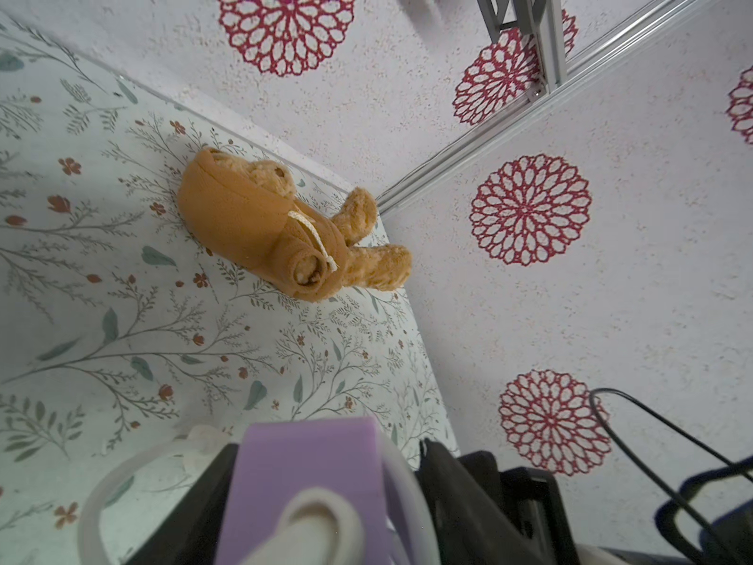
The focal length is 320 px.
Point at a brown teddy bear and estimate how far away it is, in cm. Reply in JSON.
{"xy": [244, 214], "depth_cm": 30.6}
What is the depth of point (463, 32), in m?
0.476
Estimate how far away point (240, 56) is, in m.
0.413
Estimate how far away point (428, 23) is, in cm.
44.7
